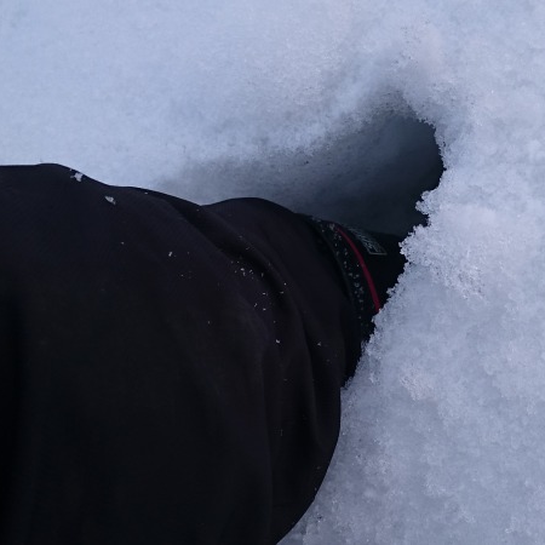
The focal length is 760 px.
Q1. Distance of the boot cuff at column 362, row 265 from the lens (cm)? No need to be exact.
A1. 69

